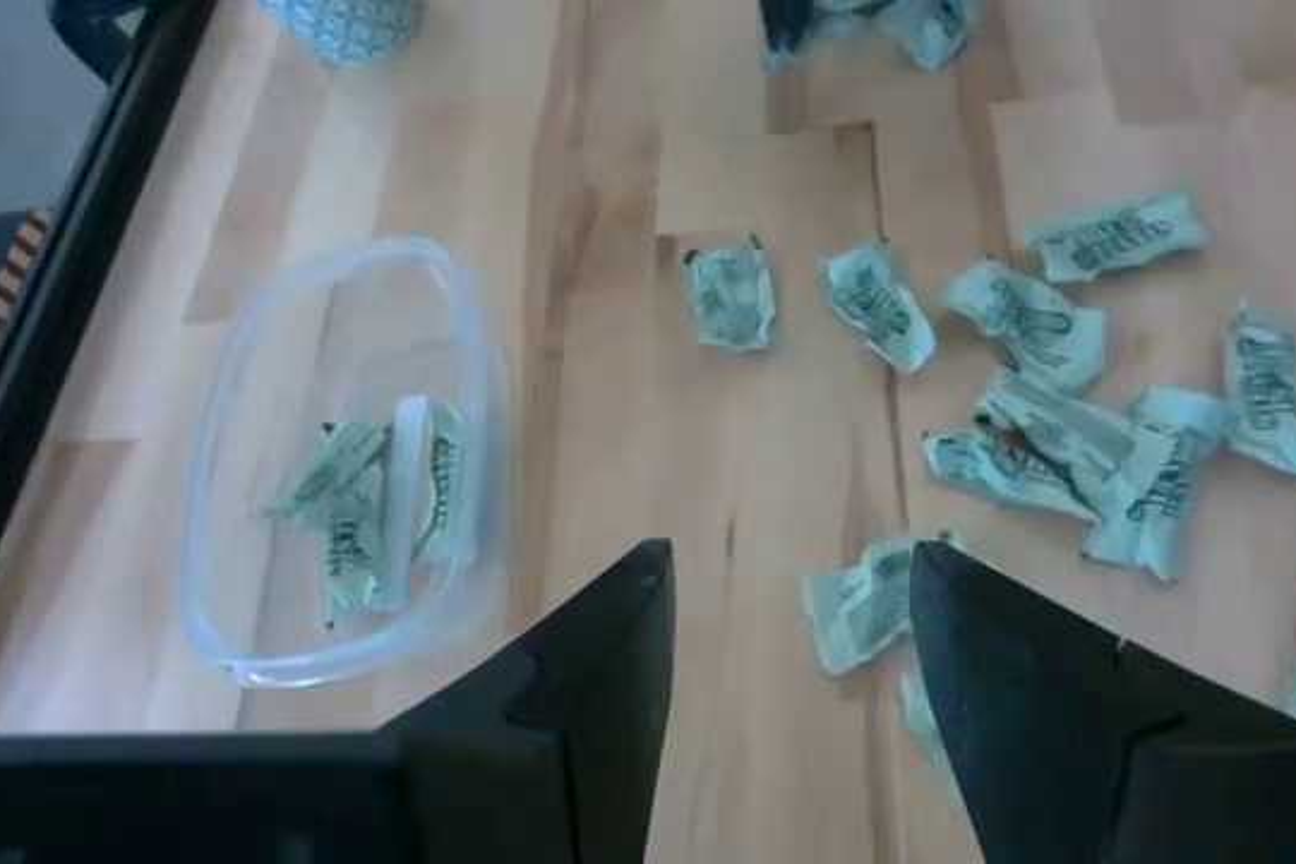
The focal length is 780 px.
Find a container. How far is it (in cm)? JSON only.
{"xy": [358, 339], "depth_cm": 31.6}
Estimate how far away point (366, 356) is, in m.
0.312
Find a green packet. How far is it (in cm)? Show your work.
Pixel: (1110, 241)
Edge pixels: (1044, 259), (1197, 217)
Apparent size = √((1197 − 1044)² + (259 − 217)²) = 159 px
Physical size ≈ 5.1 cm
Distance = focal length × physical size / apparent size = 780 × 5.1 / 159 = 25.0 cm
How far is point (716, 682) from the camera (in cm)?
23.3
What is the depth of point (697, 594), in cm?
24.5
